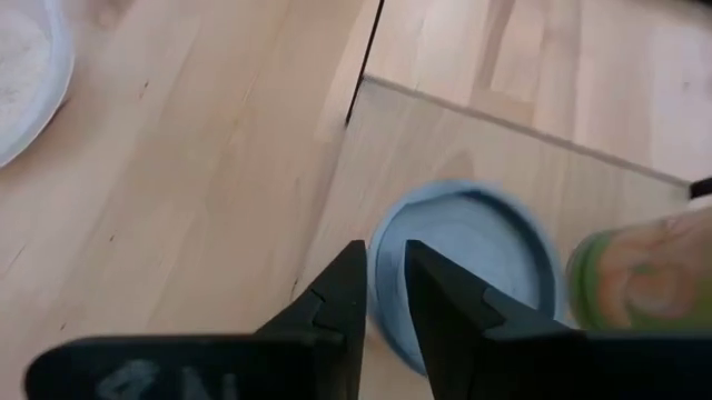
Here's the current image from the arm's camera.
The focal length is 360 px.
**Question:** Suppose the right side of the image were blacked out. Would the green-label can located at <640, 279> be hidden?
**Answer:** Yes

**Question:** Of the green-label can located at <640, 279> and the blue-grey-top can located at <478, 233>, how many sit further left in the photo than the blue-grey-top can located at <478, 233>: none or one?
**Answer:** None

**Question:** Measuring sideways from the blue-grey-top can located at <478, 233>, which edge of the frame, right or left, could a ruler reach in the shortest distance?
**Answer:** Right

